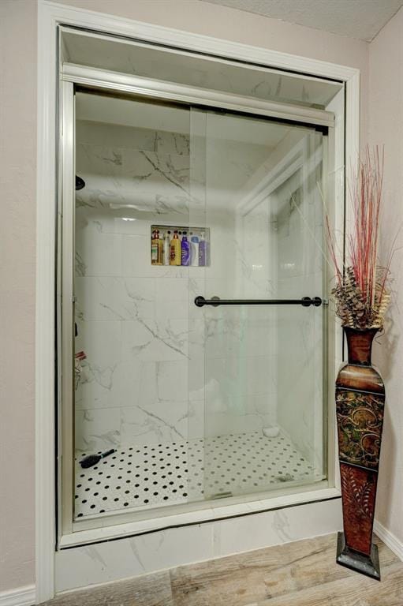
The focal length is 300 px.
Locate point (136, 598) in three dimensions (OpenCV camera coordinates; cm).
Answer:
(-23, 104, 105)

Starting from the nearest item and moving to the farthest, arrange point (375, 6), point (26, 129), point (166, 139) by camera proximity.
point (26, 129), point (375, 6), point (166, 139)

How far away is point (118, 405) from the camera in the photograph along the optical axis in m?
2.02

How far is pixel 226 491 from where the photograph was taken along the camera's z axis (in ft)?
4.43

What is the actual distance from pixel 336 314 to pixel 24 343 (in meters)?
1.23

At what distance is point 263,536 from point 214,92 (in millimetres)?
1915

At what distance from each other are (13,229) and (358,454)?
1.53 m

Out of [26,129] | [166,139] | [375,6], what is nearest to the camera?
[26,129]

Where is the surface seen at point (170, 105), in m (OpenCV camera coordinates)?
(-0.14, -0.87, 1.31)

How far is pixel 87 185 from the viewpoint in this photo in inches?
75.3

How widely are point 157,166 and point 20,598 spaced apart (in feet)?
7.28

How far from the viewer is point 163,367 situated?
6.84ft

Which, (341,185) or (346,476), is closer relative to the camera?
(346,476)

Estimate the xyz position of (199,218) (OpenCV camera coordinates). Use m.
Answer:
(-0.01, -0.41, 1.44)

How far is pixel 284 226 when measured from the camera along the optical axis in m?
1.53

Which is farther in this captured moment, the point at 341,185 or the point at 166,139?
the point at 166,139

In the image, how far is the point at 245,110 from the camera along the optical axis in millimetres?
1337

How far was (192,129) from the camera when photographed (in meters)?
1.35

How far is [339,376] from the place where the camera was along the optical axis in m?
1.19

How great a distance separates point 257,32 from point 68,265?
4.14 feet

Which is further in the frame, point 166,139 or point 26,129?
point 166,139

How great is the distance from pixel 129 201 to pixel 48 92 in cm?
94

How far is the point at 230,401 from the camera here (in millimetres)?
1465
